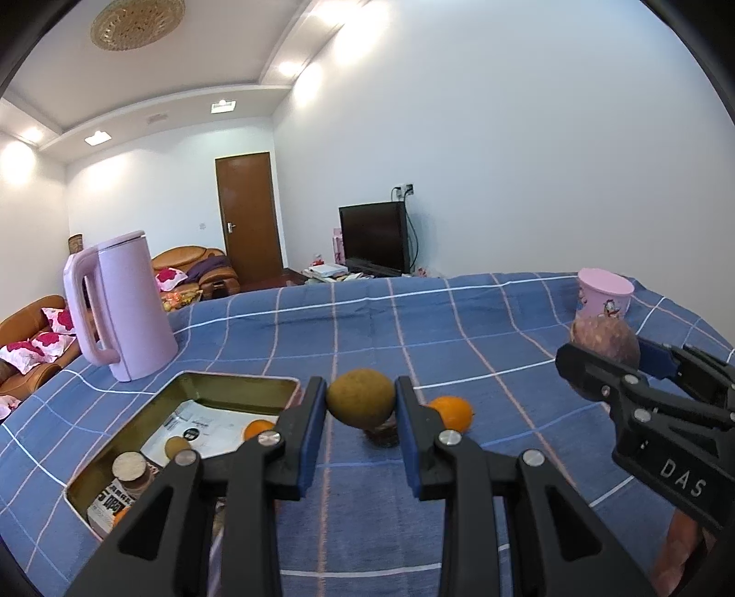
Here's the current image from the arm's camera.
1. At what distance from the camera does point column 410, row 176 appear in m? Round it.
1.6
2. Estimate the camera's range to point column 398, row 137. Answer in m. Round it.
1.6
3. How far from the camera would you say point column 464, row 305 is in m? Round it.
0.4
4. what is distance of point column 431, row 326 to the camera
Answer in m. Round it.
0.4
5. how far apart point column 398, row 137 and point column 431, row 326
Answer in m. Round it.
1.7
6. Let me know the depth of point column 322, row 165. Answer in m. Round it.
2.5
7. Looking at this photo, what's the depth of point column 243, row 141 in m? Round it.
3.5
